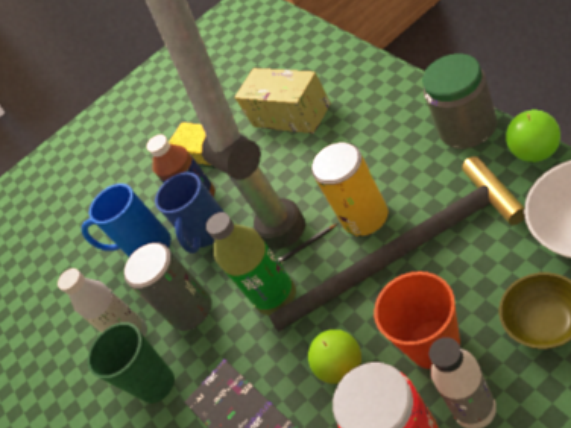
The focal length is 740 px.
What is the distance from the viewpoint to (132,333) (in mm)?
934

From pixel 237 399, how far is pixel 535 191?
0.426m

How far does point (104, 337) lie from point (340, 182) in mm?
351

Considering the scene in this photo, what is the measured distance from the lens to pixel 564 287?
2.647 feet

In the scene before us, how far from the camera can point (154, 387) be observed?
3.062 ft

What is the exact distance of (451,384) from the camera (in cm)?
70.3

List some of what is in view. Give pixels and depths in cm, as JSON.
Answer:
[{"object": "cup", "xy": [416, 314], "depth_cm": 85.6}, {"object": "jar", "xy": [386, 421], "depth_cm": 69.4}, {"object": "can", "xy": [350, 188], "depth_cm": 91.0}]

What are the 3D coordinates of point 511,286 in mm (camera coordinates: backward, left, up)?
(-822, -254, -81)

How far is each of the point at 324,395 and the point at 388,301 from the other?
142 mm

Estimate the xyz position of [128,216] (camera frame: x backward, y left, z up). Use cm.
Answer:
(-104.6, 22.0, -0.3)

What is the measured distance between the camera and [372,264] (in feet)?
3.033

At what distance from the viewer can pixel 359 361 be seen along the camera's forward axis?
0.846 meters

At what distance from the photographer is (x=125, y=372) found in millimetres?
883

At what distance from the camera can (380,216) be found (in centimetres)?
96.8
